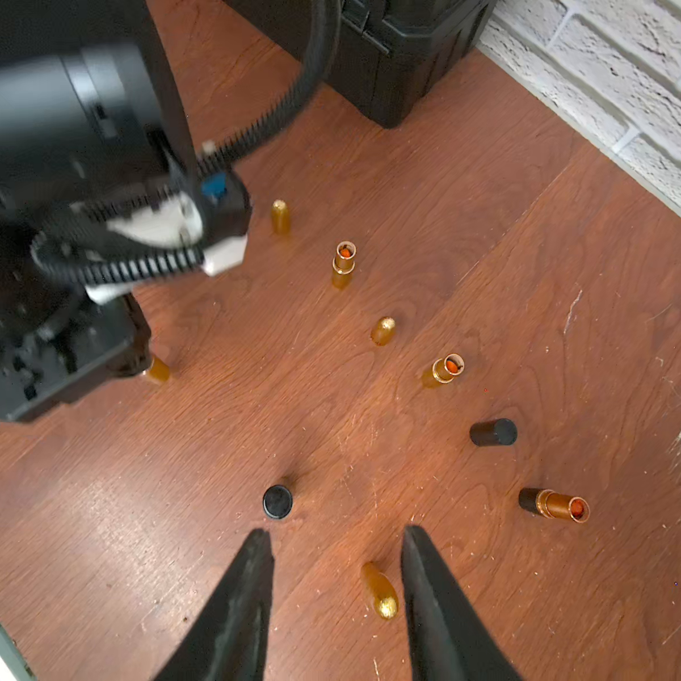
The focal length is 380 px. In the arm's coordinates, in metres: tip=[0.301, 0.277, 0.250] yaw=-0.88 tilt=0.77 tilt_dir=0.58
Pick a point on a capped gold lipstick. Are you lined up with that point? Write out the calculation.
Capped gold lipstick: at (381, 588)
Spot straight below the gripper: (314, 489)
Gap right in the picture ≈ 0.046 m
Gap up in the picture ≈ -0.056 m
Picture right, in the arm's axes = (cos(yaw), sin(yaw)) = (cos(-0.88), sin(-0.88)) = (0.637, -0.771)
Picture up, in the arm's axes = (-sin(yaw), cos(yaw)) = (0.771, 0.637)
Move = gap right · picture right + gap up · picture up = 0.046 · (0.637, -0.771) + (-0.056) · (0.771, 0.637) = (-0.014, -0.071) m
New position = tip + move = (0.301, 0.277) + (-0.014, -0.071) = (0.287, 0.206) m
Length of the move = √((-0.014)² + (-0.071)²) = 0.072 m
Lined up (within 0.02 m)? 0.072 ≥ 0.02, so no
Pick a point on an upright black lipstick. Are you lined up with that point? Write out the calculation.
Upright black lipstick: at (278, 500)
Spot straight below the gripper: (314, 489)
Gap right in the picture ≈ -0.025 m
Gap up in the picture ≈ -0.002 m
Picture right, in the arm's axes = (cos(yaw), sin(yaw)) = (cos(-0.88), sin(-0.88)) = (0.637, -0.771)
Picture up, in the arm's axes = (-sin(yaw), cos(yaw)) = (0.771, 0.637)
Move = gap right · picture right + gap up · picture up = -0.025 · (0.637, -0.771) + (-0.002) · (0.771, 0.637) = (-0.017, 0.018) m
New position = tip + move = (0.301, 0.277) + (-0.017, 0.018) = (0.284, 0.295) m
Length of the move = √((-0.017)² + 0.018²) = 0.025 m
Lined up (within 0.02 m)? 0.025 ≥ 0.02, so no
